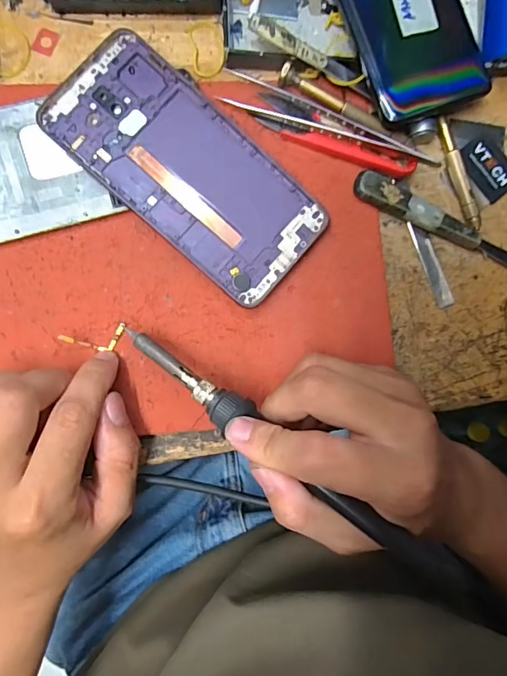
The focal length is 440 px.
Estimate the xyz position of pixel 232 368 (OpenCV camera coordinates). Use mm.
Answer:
(-12, 18, 257)

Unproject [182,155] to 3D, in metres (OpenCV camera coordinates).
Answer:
(-0.040, -0.103, 0.251)

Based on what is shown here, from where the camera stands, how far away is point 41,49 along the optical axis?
0.254 m

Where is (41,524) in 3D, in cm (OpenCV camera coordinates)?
(-9.2, 8.1, 19.3)

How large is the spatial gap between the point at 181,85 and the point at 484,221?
7.96 inches

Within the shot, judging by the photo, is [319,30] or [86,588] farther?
[86,588]

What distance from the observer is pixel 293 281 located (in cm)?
26.2

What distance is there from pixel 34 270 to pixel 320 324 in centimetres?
16.5

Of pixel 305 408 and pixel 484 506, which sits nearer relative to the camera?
pixel 305 408

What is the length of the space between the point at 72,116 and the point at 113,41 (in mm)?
47

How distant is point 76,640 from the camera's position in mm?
392

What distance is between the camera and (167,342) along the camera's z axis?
0.254 m

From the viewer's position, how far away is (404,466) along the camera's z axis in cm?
18.6

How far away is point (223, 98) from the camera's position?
0.260 m

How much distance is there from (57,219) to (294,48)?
163mm

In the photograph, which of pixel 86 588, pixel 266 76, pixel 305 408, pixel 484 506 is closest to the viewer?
pixel 305 408

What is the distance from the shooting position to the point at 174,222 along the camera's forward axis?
248mm

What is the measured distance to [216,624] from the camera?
0.286 m

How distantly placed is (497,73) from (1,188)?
0.301 m

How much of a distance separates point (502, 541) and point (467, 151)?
9.10 inches

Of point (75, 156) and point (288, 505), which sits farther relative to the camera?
point (75, 156)

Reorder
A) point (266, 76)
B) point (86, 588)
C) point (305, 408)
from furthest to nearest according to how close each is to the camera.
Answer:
point (86, 588), point (266, 76), point (305, 408)

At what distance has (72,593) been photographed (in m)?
0.400
